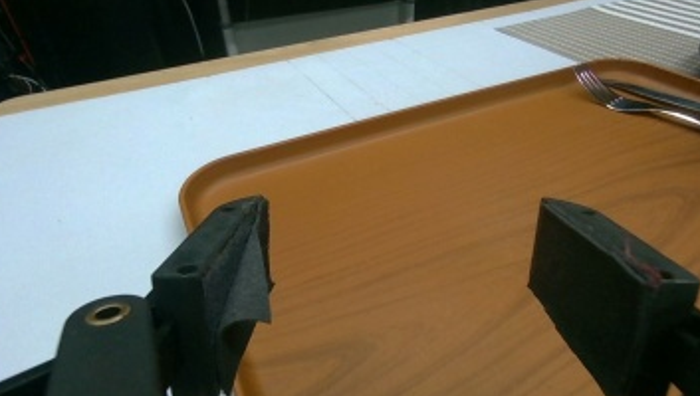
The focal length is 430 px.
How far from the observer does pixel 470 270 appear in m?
0.197

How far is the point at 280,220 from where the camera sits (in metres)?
0.231

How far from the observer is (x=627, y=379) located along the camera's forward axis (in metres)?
0.069

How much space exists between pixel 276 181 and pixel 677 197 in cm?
22.7

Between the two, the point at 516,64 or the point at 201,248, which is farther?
the point at 516,64

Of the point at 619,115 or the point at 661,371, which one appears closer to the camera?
the point at 661,371

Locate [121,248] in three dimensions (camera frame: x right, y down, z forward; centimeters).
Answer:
(-11.9, 2.7, 22.6)

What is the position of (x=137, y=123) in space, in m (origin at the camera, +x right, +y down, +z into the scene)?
(-0.165, -0.058, 0.338)

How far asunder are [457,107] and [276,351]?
0.722ft

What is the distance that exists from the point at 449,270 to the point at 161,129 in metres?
0.244

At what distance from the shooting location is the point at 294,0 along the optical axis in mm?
1640

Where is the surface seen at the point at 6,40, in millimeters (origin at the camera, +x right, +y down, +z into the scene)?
(-1133, -521, 1449)

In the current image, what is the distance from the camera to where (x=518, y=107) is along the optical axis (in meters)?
0.321

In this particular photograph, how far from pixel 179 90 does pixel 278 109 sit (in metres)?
0.104

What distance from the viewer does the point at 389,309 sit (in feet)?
0.596

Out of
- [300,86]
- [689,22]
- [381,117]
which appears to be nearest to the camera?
[381,117]

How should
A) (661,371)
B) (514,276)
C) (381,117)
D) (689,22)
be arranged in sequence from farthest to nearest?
(689,22), (381,117), (514,276), (661,371)

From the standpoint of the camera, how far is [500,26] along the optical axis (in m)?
0.488

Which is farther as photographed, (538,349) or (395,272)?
(395,272)

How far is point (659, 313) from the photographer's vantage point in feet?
0.212

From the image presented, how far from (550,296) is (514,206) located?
0.149m

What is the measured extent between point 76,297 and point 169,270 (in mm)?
165

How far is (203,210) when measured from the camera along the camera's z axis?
24.0 centimetres
